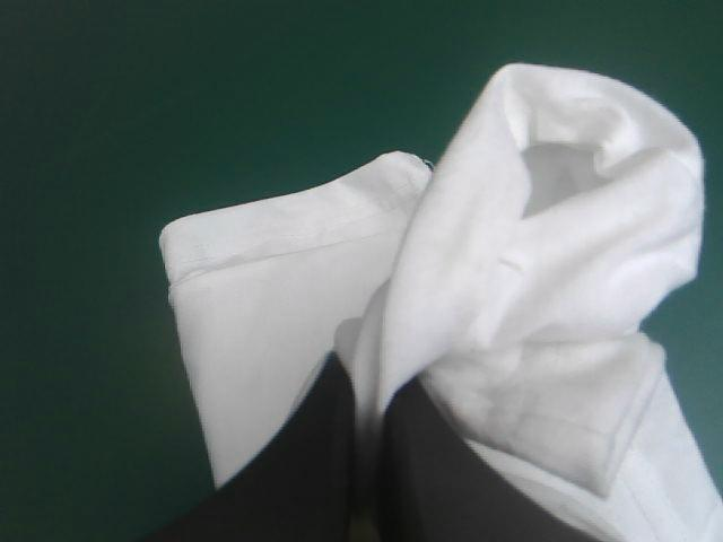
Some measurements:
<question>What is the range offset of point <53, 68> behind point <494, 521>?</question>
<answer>~10.0 inches</answer>
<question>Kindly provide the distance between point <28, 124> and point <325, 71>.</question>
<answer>~6.4 inches</answer>
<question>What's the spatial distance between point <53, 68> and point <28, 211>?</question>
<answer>~3.6 inches</answer>
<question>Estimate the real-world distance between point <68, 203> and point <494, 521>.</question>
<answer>~10.7 inches</answer>
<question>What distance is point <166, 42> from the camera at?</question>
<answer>~12.3 inches</answer>
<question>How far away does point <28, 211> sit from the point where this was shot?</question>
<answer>~11.1 inches</answer>
